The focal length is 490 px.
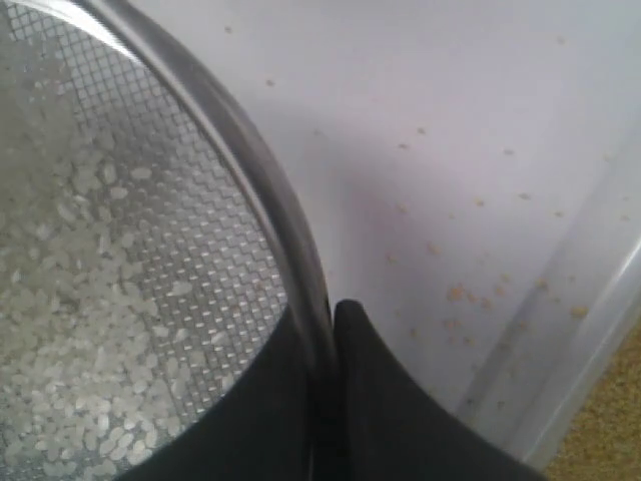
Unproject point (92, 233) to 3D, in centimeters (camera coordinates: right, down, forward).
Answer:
(-5.8, 0.3, 12.7)

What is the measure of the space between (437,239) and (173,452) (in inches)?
3.86

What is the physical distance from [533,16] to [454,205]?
0.055 meters

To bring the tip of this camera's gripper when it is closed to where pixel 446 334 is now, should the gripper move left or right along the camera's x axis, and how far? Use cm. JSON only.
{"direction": "right", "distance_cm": 3.7}

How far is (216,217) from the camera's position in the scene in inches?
5.05

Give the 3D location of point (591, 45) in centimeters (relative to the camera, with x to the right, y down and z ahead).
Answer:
(7.3, -4.7, 13.4)

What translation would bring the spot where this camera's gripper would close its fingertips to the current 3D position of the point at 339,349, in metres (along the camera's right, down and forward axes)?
(0.005, -0.005, -0.017)

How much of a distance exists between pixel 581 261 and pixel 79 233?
5.25 inches

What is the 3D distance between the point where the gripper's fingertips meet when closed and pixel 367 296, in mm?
31

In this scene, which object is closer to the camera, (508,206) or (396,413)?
(396,413)

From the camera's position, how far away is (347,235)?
0.479 feet

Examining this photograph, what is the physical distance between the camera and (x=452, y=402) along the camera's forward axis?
5.69 inches

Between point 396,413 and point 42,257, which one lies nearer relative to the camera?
point 396,413

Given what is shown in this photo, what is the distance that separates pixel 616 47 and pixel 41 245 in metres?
0.159

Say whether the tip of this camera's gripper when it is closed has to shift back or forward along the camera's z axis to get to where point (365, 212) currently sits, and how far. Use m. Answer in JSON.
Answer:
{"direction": "forward", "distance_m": 0.025}

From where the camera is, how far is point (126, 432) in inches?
5.27

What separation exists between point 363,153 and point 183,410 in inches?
3.38

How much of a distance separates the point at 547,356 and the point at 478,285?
26 millimetres

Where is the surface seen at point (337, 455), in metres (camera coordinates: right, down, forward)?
(0.003, 0.042, 0.089)

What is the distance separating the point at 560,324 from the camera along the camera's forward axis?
0.137m

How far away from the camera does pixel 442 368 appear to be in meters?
0.145

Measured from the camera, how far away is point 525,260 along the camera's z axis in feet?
0.457

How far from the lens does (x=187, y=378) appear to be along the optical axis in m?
0.131

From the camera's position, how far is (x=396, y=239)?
0.473 ft
